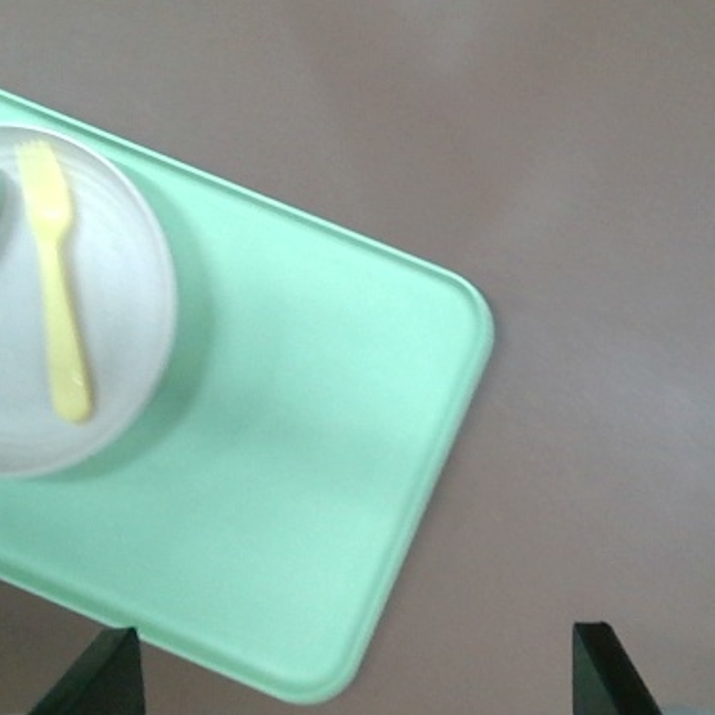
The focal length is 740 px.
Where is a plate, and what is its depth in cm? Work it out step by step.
Position in the image: (128, 274)
Edge pixels: (2, 126), (2, 475)
Apparent size = 475 - 126 = 349 px
Physical size: about 19.3 cm
Distance = focal length * physical size / apparent size = 740 * 19.3 / 349 = 40.9 cm
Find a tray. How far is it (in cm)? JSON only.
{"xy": [310, 461], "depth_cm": 42.5}
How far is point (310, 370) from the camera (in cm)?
42.3
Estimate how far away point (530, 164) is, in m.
0.42
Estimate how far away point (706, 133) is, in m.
0.41
